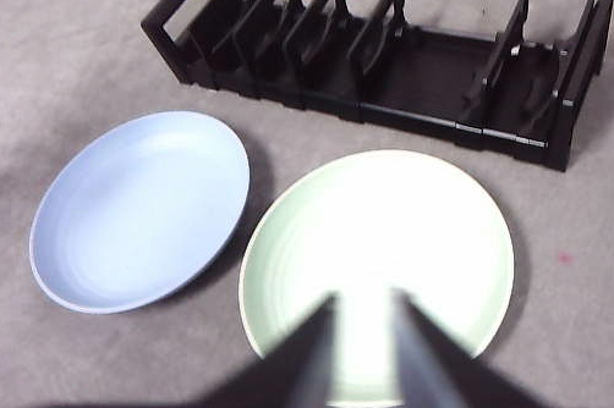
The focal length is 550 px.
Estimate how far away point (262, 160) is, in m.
0.506
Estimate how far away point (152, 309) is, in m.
0.445
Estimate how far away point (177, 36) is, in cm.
61.0
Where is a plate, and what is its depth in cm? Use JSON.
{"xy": [380, 222], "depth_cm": 44.4}
